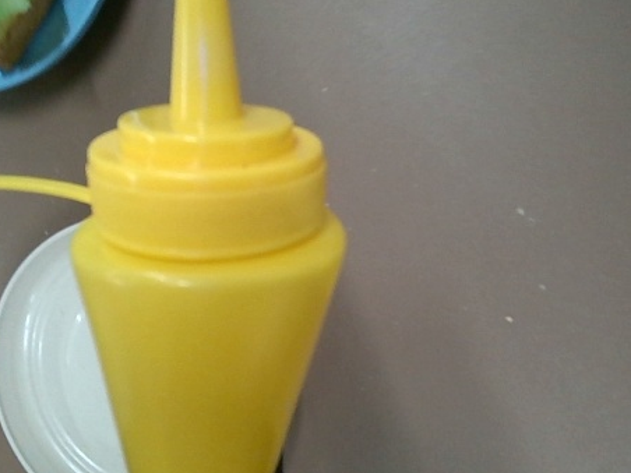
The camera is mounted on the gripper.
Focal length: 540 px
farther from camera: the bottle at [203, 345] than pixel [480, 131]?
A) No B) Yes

A

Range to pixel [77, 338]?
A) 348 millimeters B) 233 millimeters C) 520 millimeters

A

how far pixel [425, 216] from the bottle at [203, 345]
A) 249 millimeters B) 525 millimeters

A

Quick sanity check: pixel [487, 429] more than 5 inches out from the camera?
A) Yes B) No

A

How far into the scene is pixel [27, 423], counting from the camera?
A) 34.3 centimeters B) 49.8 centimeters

A

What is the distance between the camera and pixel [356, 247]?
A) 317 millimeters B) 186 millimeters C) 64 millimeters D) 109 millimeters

A

